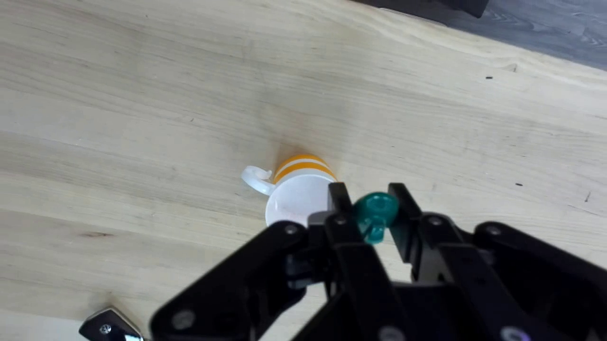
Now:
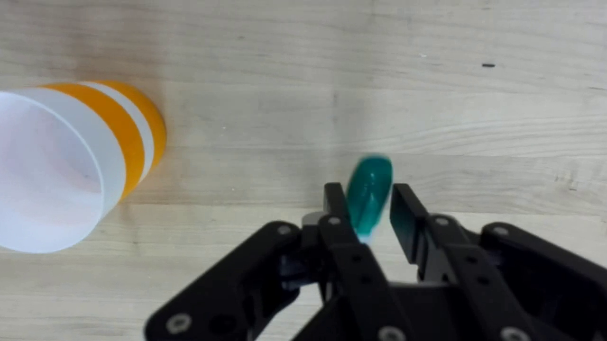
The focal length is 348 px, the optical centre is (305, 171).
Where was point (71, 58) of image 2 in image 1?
[295, 140]
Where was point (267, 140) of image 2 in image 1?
hidden
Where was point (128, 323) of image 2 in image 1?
hidden
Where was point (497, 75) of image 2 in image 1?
[523, 190]
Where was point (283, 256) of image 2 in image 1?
on the gripper
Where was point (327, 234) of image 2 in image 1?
on the gripper
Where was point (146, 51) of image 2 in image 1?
[339, 144]
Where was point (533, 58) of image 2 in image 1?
[543, 185]
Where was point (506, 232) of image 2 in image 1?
on the gripper
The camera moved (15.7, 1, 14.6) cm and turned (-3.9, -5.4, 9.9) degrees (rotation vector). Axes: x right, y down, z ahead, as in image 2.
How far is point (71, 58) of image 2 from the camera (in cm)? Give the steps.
Match in image 1: (295, 140)
Lens distortion: small
With the camera's turn undone = (295, 140) rotated by (3.9, 5.4, -9.9) degrees = (320, 115)
Shift in x = 320 - 71 = 249 px
Pixels from centre = 320 - 305 = 15 px
Depth = (focal length * move right - pixels from centre * move ahead) / shift = (348 * 15.7 - 15 * 14.6) / 249 = (5463.6 - 219) / 249 = 5244.6 / 249 = 21.1 cm
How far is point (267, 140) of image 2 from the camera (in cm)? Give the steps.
Match in image 1: hidden, so can't triangulate
Depth ≈ 23.1 cm
